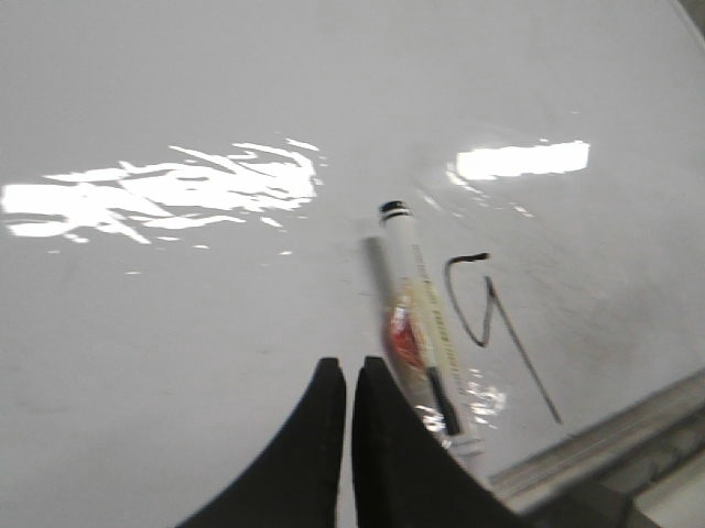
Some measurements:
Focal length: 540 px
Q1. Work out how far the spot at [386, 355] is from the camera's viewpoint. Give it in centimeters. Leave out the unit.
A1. 25.6

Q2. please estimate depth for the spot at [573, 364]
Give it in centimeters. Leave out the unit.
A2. 31.5

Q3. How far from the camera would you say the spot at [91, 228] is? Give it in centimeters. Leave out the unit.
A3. 21.7

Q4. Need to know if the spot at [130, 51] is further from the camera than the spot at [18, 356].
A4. Yes

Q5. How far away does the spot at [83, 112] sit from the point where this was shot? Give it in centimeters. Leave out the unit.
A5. 23.3

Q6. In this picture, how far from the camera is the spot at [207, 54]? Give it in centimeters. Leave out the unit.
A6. 27.8

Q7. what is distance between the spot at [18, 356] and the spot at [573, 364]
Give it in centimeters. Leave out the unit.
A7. 27.4

